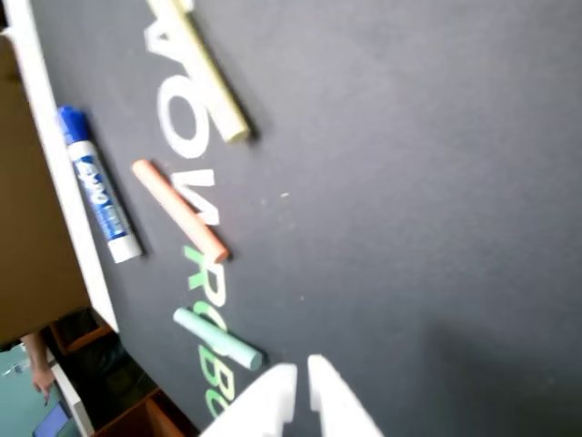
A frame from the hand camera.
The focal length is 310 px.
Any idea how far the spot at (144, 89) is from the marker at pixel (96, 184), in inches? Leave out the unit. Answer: 3.8
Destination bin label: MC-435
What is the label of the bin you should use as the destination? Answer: The destination bin label is MC-435.
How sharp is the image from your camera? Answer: Slightly blurry and soft
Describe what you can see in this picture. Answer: A blue and white Expo marker and three chalk-like sticks in yellow, orange and green lie on a dark tabletop with white and green lettering, with the white tips of a gripper at the bottom edge.
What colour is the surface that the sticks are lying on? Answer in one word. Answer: Black
